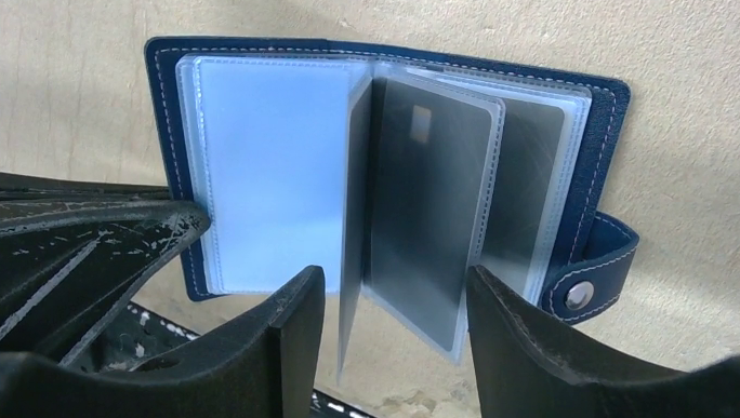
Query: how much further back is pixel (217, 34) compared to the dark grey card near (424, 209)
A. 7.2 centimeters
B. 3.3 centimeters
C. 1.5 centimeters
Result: B
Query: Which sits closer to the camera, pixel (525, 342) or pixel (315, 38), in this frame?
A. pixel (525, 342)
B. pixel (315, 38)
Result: A
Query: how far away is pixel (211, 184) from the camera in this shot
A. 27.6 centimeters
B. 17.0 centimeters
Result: B
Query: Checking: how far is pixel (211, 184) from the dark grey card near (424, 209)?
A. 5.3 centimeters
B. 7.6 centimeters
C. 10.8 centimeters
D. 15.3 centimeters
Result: B
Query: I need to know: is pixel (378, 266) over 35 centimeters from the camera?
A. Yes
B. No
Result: B
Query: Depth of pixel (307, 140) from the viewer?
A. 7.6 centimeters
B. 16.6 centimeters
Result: B
